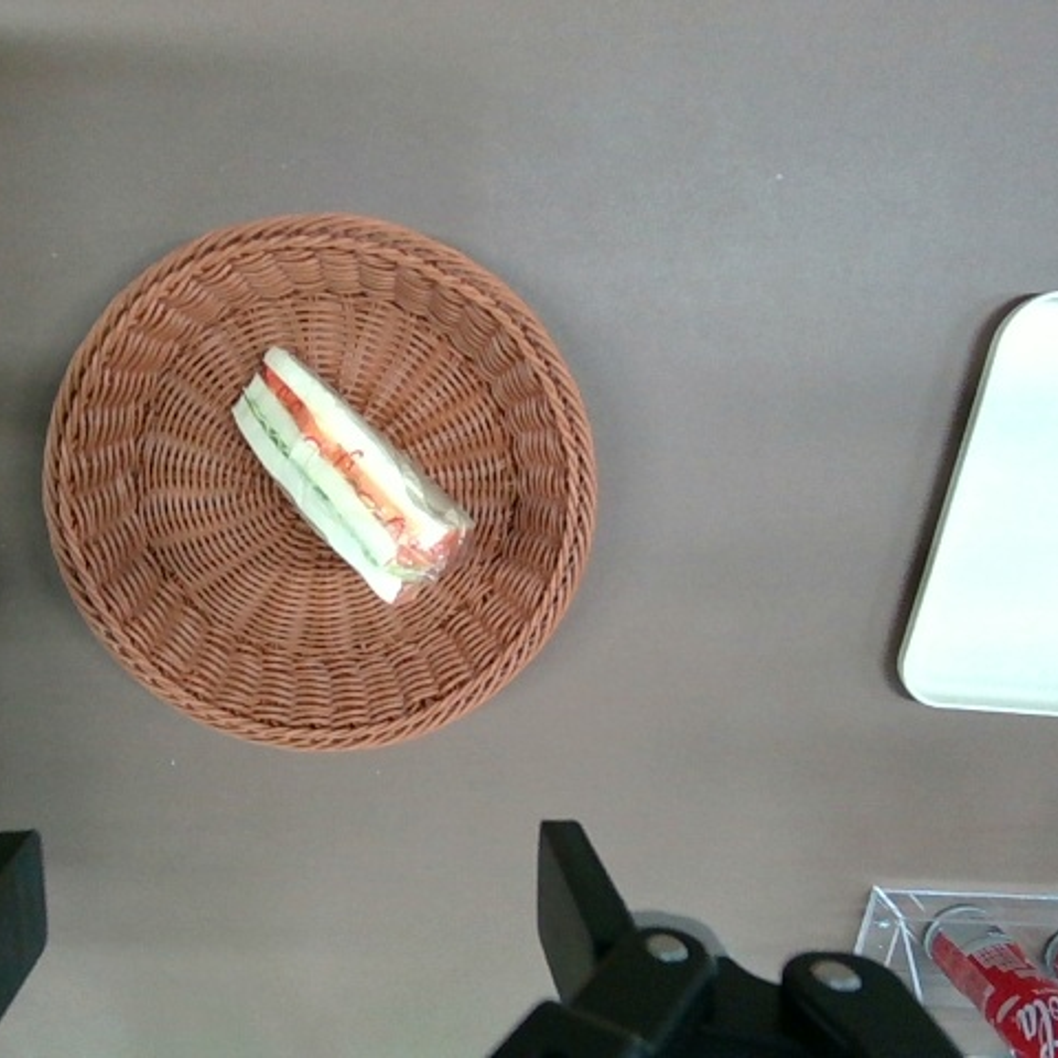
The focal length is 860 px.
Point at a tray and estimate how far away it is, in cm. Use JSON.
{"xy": [1021, 530], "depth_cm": 53.3}
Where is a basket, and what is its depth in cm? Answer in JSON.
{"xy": [162, 552], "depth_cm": 50.5}
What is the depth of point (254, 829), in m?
0.569
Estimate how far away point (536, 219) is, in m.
0.470
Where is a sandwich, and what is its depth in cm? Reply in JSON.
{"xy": [353, 472], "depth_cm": 40.7}
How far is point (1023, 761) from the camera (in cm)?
58.3
